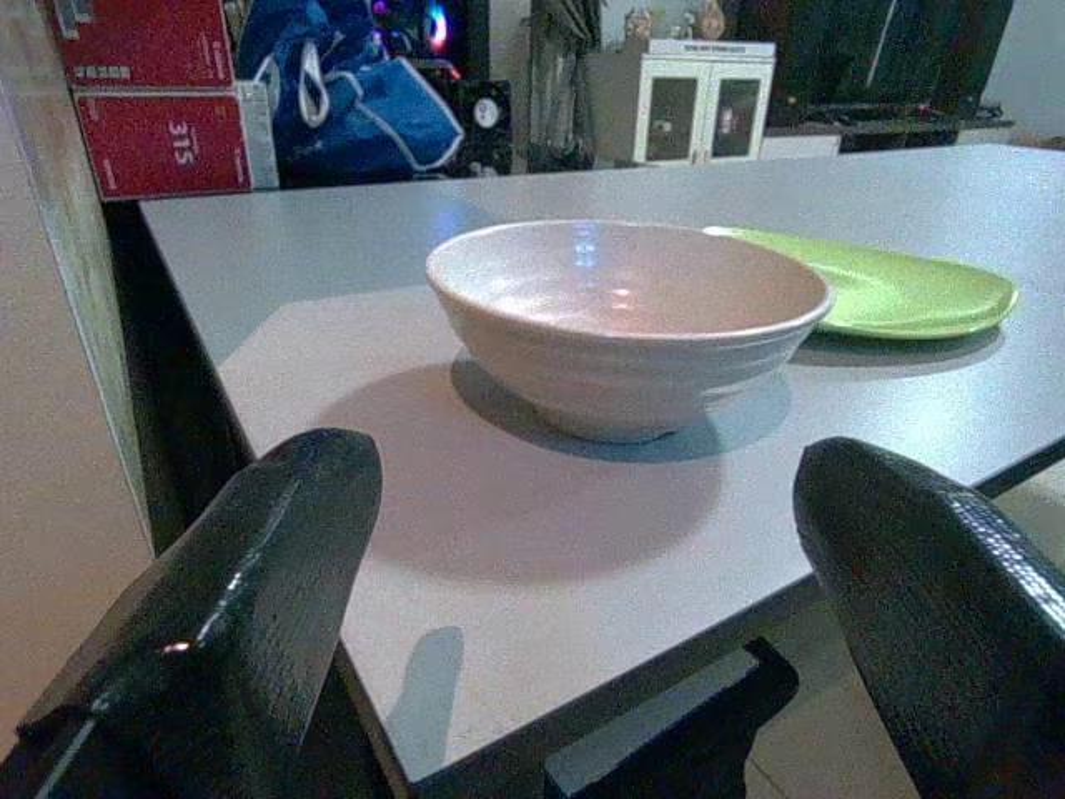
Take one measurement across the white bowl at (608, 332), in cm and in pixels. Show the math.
Actual size ≈ 12.2 cm
Endpoints: (456, 332), (807, 332)
Apparent size = 807 − 456 = 351 px
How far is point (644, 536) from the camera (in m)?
0.233
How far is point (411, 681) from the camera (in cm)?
17.6
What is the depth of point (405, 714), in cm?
16.7
